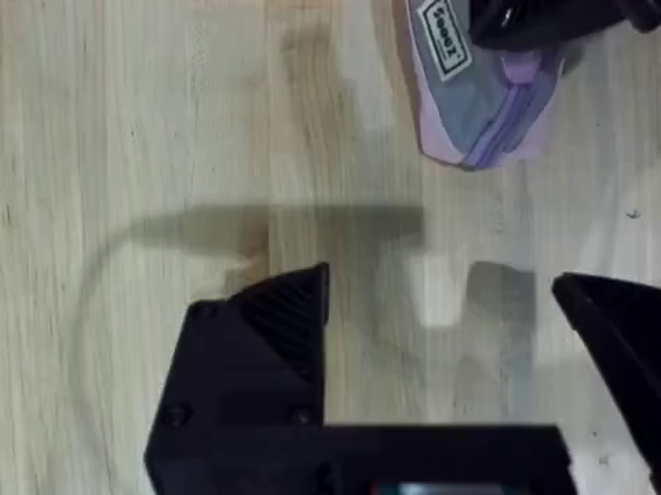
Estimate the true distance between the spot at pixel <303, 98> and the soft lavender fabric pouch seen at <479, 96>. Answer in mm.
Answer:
Close to 104 mm.
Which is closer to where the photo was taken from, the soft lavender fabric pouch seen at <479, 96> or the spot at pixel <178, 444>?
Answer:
The closer one is the spot at pixel <178, 444>.
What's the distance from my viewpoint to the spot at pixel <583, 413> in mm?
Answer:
304 mm or so.
